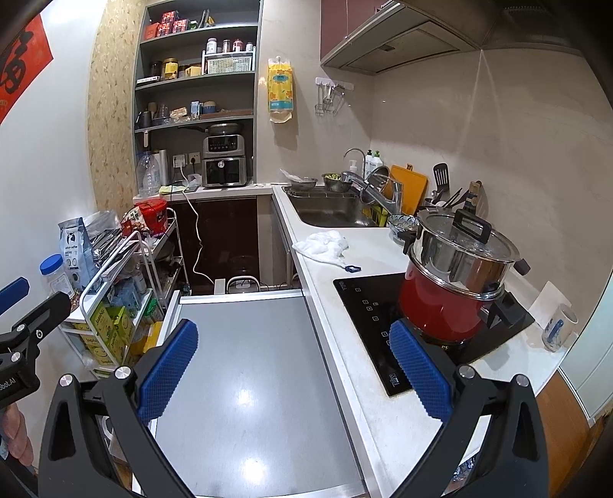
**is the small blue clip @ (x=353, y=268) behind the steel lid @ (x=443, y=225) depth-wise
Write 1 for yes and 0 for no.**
1

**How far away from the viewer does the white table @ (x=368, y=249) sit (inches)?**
Somewhere near 26.5 inches.

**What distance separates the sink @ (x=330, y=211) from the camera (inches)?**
That's 53.4 inches.

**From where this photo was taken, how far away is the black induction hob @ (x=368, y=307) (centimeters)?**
Its depth is about 44.6 centimeters.

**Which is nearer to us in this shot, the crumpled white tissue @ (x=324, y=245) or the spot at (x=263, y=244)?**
The crumpled white tissue @ (x=324, y=245) is nearer.

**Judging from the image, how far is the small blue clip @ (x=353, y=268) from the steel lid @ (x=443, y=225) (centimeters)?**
My estimate is 26.3 centimeters.

